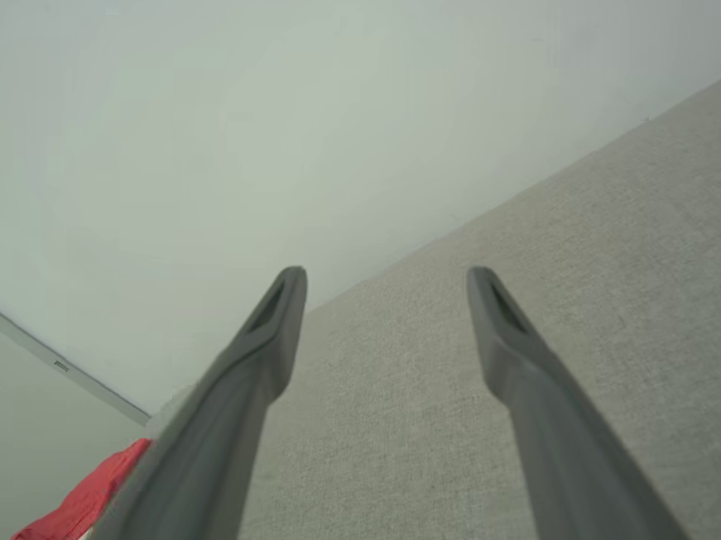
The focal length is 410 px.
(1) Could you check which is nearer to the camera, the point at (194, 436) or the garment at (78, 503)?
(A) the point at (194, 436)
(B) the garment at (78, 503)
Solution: (A)
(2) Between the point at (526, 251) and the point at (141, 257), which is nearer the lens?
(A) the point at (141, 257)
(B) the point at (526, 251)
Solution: (B)
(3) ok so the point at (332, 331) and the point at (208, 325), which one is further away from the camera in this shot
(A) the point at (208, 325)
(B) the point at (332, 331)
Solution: (A)
